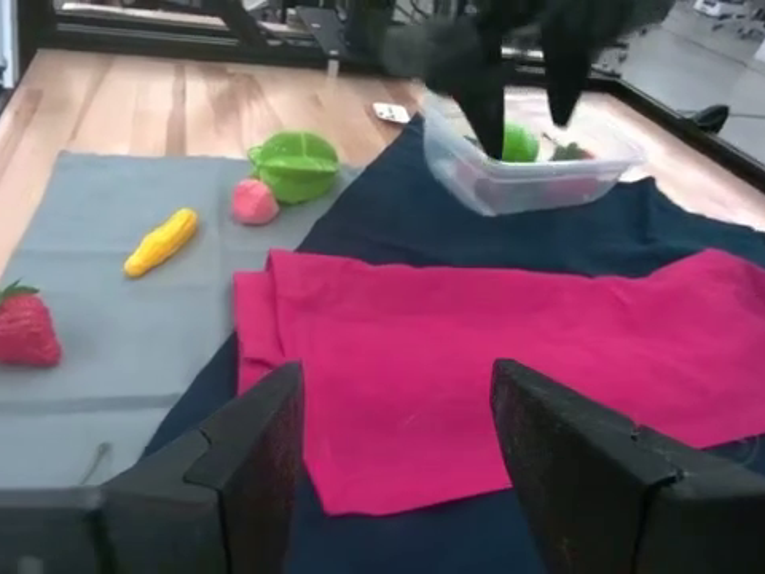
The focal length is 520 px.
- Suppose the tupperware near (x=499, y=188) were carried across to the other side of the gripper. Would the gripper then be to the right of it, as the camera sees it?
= yes
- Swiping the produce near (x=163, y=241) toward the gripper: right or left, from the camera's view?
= right
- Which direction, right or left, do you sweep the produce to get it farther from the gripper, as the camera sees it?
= left
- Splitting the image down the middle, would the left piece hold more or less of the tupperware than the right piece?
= less
